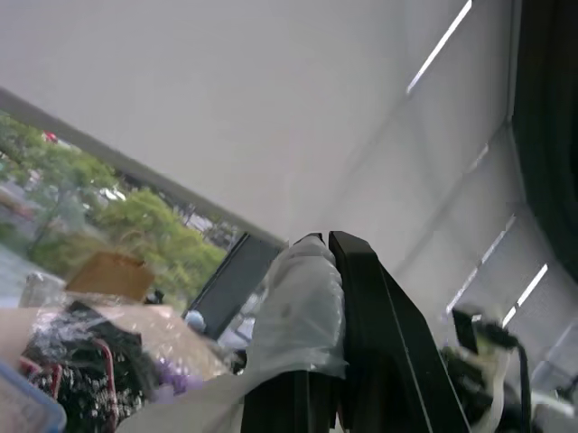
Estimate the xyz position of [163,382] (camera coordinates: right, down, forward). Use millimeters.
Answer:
(-184, 246, 523)

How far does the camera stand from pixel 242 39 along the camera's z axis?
0.837 metres

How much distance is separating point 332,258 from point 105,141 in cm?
78.6

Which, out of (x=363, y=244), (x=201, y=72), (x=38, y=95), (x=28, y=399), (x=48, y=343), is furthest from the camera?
(x=201, y=72)

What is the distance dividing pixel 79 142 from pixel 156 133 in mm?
163

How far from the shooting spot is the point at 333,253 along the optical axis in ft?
0.273

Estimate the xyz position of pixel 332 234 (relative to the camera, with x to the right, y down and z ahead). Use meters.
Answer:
(0.011, 0.004, 0.090)

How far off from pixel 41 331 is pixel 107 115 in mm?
446

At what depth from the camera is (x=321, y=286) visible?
69 mm

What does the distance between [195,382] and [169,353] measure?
6.4 centimetres

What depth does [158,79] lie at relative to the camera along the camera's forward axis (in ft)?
2.481

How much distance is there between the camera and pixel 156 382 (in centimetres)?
50.6

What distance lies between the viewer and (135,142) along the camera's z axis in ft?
2.579

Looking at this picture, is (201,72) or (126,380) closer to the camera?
(126,380)

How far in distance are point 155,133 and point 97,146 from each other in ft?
0.430

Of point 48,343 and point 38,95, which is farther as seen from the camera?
point 38,95

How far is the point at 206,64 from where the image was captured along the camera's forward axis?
2.660ft

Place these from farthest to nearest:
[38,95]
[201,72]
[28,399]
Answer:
[201,72] → [38,95] → [28,399]

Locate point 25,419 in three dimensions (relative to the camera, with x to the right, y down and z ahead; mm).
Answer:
(-234, 180, 314)

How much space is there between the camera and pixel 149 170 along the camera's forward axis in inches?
33.44

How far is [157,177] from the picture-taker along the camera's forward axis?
87.0 centimetres

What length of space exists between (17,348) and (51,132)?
40.8 centimetres

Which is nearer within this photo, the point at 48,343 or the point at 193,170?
the point at 48,343
